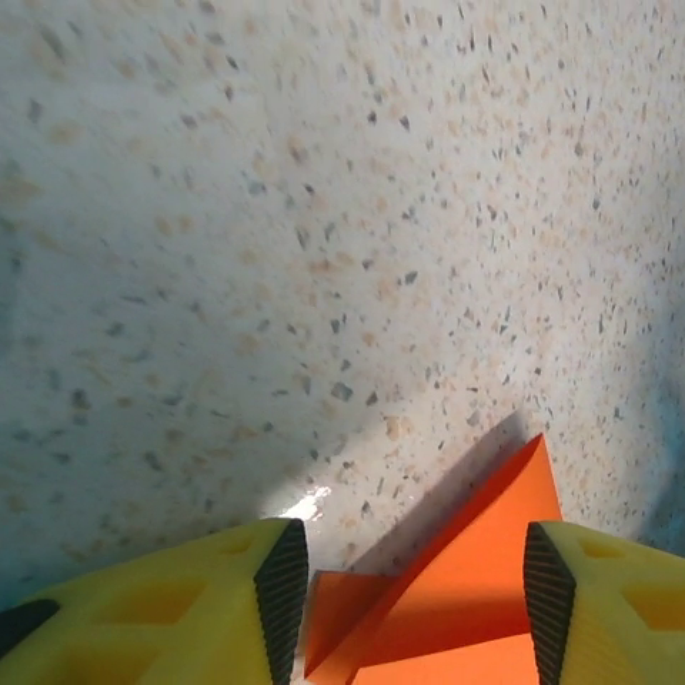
sideways and up-down TCP shift to the layered orange paper at pixel (447, 621) - 1 cm to the right, 4 cm down
